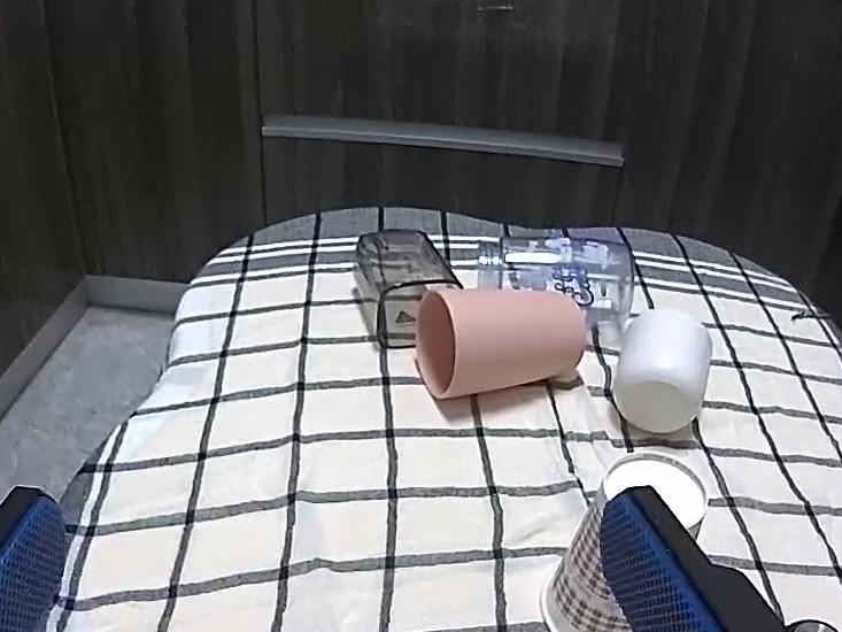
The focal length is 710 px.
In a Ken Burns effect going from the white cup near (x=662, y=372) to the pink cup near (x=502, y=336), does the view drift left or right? left
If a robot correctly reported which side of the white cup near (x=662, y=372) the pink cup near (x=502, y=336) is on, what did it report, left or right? left
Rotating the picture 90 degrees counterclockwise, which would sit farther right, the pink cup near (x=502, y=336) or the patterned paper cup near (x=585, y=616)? the patterned paper cup
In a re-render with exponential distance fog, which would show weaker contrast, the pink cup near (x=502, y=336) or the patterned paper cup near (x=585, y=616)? the pink cup
